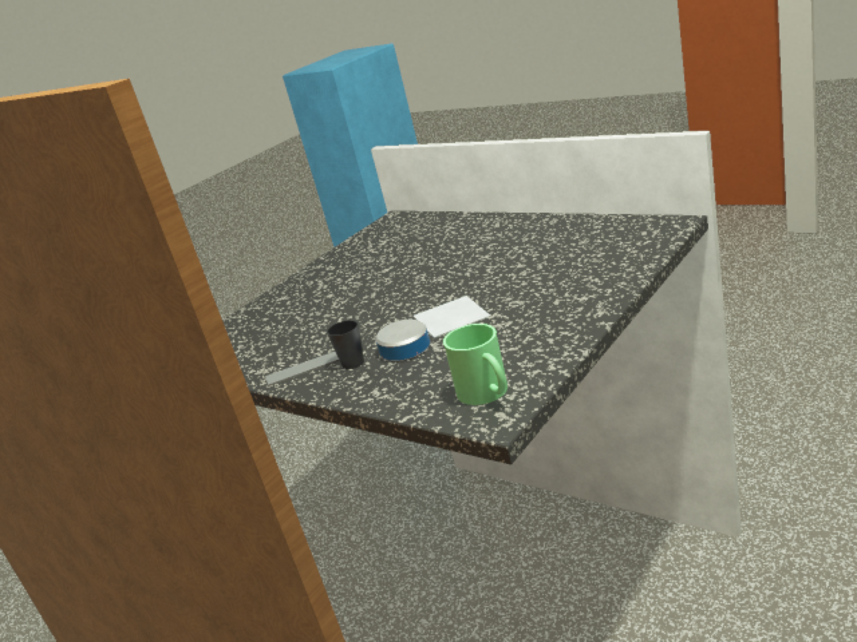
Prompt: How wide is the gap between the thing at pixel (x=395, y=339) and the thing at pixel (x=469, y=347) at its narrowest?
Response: approx. 128 mm

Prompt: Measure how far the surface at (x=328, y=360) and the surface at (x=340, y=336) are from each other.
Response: approx. 89 mm

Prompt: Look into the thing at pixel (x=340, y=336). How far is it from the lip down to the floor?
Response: approx. 63 mm

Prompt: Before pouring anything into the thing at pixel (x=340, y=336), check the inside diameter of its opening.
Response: approx. 47 mm

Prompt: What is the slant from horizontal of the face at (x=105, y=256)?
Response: approx. 90 degrees

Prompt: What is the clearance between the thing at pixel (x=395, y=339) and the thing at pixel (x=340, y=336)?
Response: approx. 23 mm

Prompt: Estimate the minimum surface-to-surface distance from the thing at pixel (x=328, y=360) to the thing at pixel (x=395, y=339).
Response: approx. 62 mm

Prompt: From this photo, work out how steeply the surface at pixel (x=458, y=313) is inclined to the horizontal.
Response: approx. 0 degrees

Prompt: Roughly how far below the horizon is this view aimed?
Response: approx. 26 degrees

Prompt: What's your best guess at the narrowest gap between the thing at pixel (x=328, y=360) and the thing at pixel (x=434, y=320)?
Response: approx. 144 mm

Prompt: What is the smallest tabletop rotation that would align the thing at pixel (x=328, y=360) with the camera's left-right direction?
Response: approx. 18 degrees

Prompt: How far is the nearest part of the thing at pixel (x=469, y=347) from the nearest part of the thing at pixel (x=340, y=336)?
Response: approx. 197 mm

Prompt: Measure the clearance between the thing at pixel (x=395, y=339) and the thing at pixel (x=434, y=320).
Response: approx. 10 mm

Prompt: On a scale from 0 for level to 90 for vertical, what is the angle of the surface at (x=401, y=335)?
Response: approx. 1 degree

